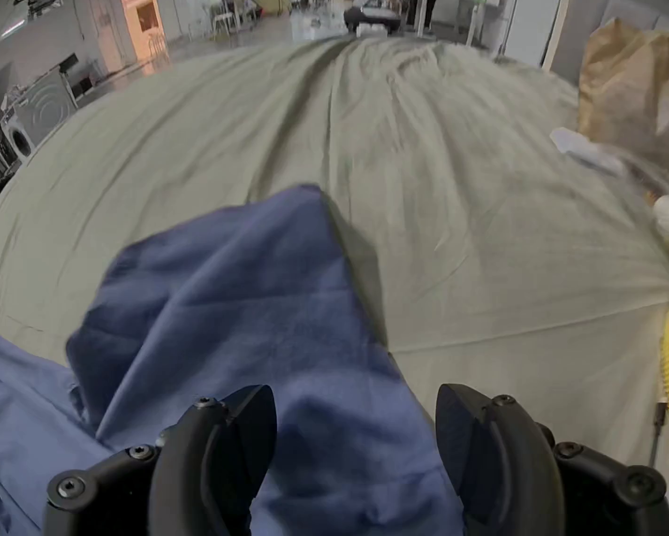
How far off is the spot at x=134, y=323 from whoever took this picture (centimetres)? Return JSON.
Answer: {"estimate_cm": 13.6}
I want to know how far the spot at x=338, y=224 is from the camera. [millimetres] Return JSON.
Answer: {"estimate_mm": 171}
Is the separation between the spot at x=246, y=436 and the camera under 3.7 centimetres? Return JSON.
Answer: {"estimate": false}
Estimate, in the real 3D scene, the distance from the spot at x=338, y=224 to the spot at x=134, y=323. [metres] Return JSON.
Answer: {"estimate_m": 0.148}
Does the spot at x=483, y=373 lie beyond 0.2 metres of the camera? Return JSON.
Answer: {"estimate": false}
